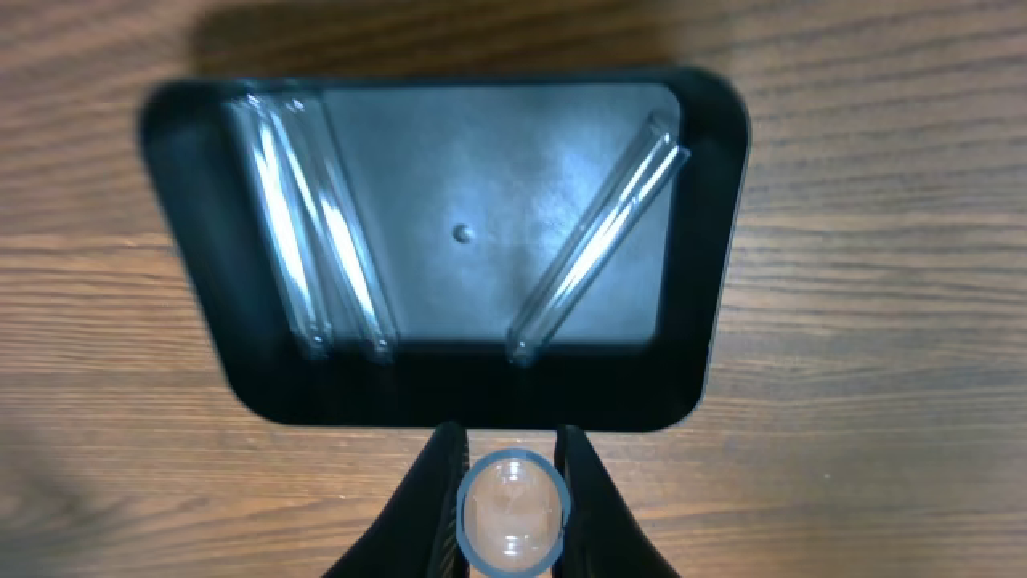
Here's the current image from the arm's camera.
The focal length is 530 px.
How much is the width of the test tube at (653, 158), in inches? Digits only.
0.7
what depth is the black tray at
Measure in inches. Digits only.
8.9
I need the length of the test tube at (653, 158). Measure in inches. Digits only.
4.5
